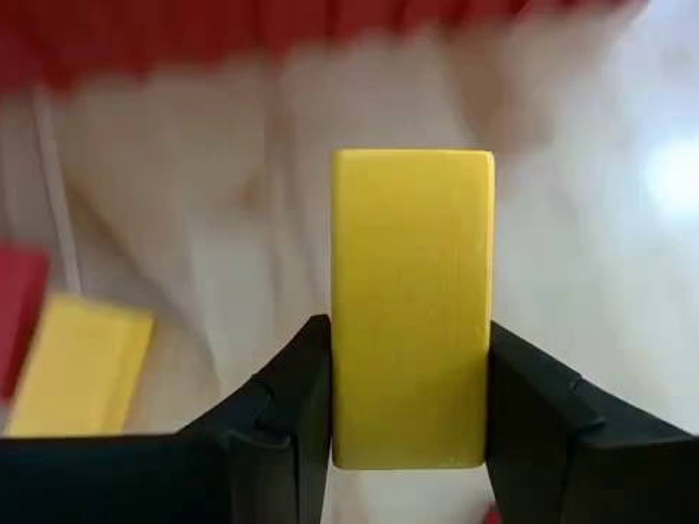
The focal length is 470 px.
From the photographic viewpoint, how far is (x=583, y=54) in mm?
249

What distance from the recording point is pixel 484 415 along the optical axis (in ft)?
0.288

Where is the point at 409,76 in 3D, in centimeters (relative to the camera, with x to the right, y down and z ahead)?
(3.0, -9.3, 23.5)

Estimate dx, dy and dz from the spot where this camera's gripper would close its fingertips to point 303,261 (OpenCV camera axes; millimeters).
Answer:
(-34, -19, 104)

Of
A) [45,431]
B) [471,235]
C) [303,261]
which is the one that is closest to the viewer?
[471,235]

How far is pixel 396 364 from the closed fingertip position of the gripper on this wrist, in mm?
23

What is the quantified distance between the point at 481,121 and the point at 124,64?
0.168m

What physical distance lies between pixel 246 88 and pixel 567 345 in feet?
0.639

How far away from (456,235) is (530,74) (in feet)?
0.651

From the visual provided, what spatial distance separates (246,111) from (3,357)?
5.53 inches

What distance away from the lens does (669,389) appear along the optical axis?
0.223m

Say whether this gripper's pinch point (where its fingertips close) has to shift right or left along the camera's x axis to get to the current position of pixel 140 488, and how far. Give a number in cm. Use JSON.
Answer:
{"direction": "left", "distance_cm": 2.9}

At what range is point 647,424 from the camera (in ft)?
0.195

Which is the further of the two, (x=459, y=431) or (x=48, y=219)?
(x=48, y=219)

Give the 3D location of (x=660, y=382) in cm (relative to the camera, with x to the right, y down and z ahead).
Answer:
(15.1, 5.8, 22.3)

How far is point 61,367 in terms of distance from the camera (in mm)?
168

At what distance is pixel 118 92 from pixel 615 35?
0.850ft

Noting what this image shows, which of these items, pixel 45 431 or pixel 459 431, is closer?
pixel 459 431

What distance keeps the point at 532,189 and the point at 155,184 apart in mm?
178

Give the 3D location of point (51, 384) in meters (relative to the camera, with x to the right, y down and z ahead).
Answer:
(-0.104, 0.043, 0.167)

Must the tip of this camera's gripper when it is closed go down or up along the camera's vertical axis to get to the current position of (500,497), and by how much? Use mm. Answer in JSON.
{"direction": "down", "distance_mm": 24}

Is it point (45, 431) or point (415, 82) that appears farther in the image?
point (415, 82)

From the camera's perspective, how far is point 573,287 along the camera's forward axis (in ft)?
0.741

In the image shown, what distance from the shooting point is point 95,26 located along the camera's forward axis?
181 mm

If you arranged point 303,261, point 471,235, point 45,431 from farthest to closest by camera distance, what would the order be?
point 303,261 > point 45,431 > point 471,235

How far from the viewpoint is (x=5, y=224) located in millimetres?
201

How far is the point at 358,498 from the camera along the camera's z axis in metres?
0.199
